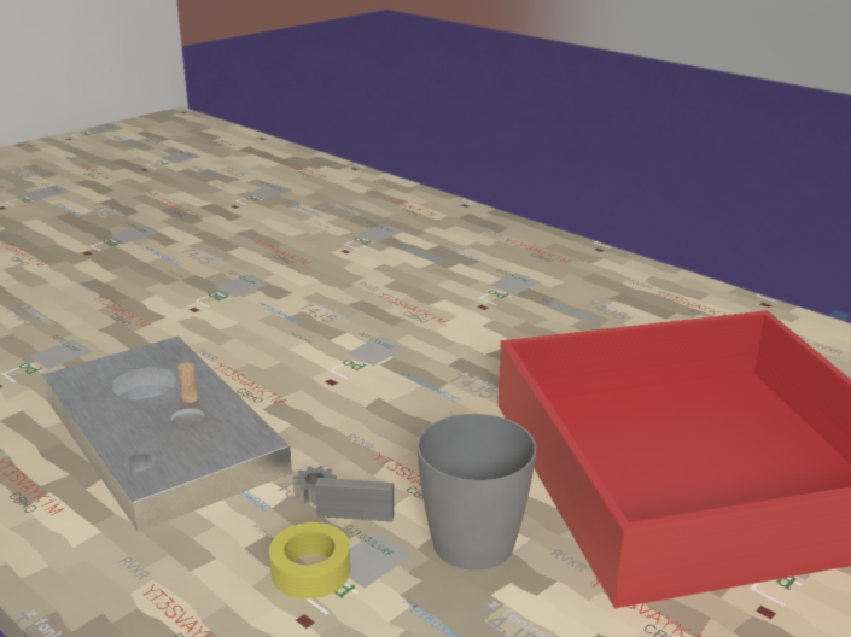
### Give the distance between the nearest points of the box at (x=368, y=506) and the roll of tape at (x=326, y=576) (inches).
1.1

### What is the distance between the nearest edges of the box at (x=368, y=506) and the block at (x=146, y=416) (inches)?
1.9

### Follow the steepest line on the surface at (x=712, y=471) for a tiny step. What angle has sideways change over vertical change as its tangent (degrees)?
90

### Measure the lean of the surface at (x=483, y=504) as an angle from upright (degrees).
5

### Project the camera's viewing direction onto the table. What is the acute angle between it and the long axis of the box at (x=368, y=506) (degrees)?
84

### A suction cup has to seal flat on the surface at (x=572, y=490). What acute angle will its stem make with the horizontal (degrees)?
0

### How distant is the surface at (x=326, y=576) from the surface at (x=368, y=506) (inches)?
3.0

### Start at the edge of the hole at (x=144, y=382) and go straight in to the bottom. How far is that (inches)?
0.7

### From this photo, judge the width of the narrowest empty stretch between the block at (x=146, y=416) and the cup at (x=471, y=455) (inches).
4.6

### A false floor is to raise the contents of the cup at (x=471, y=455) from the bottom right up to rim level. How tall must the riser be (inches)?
2.8

